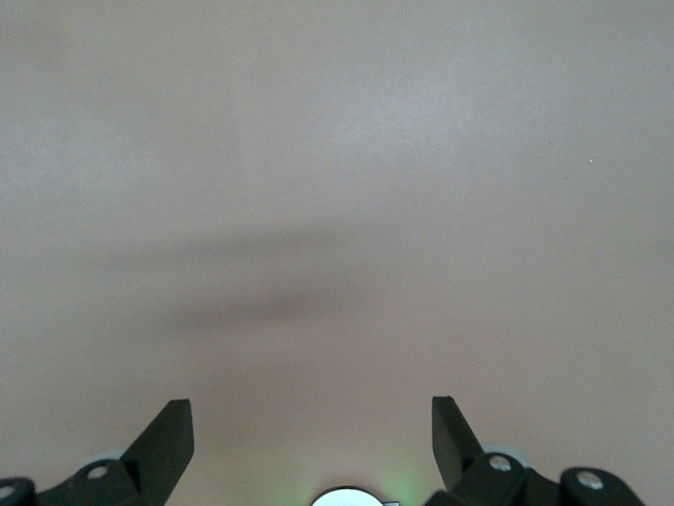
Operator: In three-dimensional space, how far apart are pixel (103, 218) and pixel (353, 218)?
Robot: About 15.0 in, straight-line.
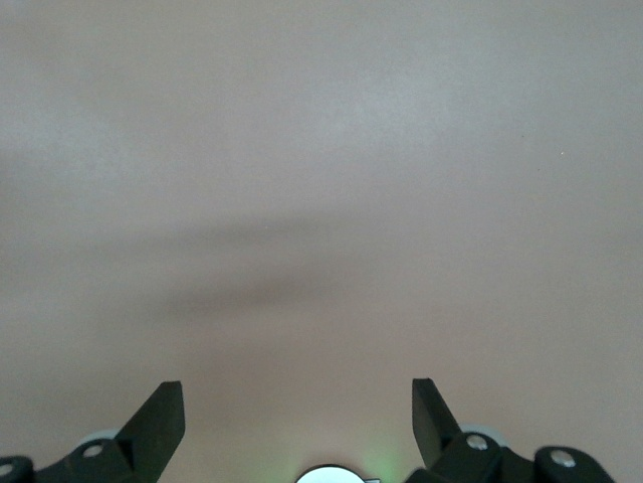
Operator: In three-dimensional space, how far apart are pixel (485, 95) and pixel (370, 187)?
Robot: About 8.4 in, straight-line.
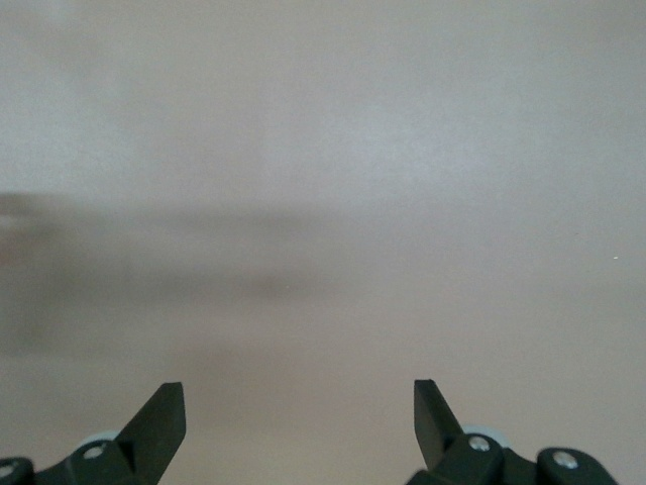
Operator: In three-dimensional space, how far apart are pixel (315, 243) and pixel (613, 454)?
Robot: About 22.0 in, straight-line.
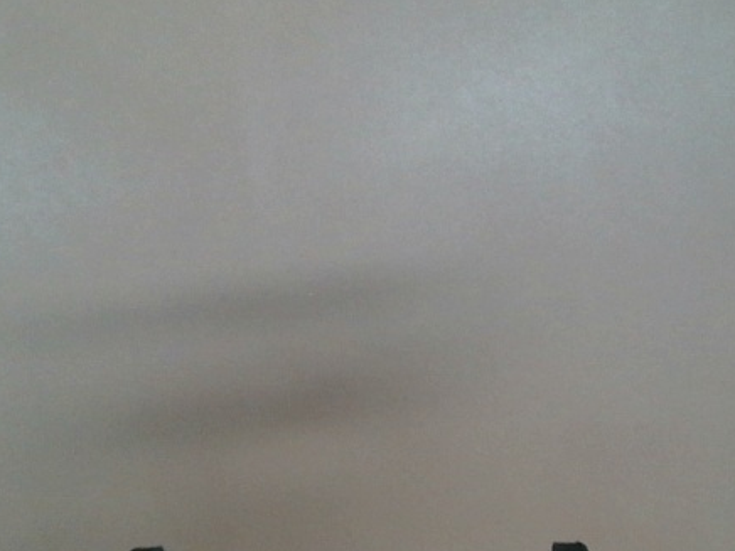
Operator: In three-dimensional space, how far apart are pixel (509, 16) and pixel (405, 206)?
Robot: About 7.3 in, straight-line.
